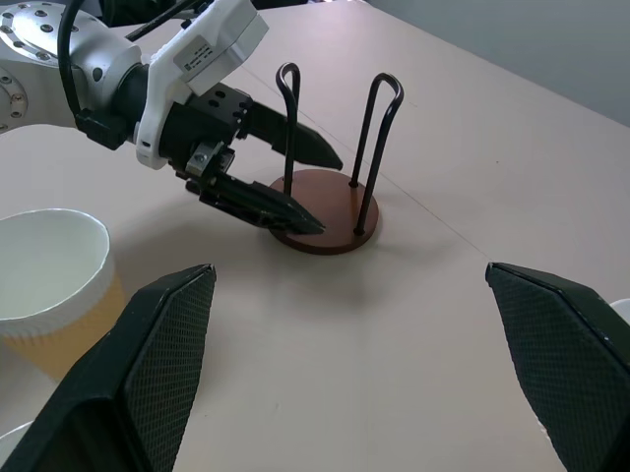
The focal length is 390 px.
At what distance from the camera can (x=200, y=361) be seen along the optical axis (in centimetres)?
9.2

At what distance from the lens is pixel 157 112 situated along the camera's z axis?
0.718 ft

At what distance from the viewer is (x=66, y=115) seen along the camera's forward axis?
0.24 meters

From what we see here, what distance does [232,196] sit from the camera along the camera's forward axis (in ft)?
0.77

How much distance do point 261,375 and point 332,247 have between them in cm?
11.9

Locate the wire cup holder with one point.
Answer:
[325,211]

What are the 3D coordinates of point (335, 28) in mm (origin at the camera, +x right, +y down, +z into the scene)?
(47, -396, 732)

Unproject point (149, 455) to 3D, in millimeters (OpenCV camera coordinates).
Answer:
(-26, 36, 63)

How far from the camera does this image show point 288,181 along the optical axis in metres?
0.31

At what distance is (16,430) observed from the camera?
0.696 ft

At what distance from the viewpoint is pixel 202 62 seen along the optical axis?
198 mm

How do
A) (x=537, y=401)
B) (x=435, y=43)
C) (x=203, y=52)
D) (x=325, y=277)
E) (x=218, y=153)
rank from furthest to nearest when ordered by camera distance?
(x=435, y=43), (x=325, y=277), (x=218, y=153), (x=203, y=52), (x=537, y=401)

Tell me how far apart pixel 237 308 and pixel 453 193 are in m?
0.25

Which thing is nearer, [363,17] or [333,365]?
[333,365]

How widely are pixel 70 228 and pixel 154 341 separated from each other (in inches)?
7.77

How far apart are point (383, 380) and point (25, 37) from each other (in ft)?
0.99

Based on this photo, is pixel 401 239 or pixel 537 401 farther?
pixel 401 239

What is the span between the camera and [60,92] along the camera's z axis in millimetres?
235
